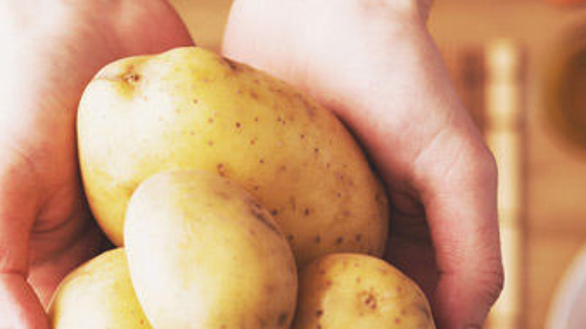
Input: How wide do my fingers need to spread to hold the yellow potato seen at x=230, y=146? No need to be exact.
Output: That'd be about 9 centimetres.
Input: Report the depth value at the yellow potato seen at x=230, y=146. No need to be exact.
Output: 52 centimetres.
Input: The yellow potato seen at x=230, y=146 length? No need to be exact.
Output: Around 12 centimetres, longest side.
